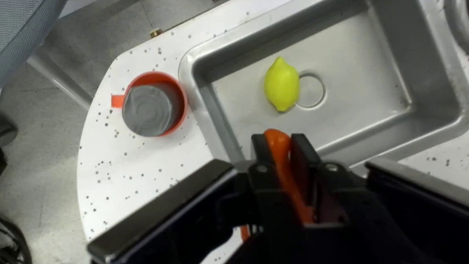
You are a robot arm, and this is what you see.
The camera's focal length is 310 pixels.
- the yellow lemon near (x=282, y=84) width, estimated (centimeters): 4.6
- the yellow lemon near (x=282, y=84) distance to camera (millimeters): 336
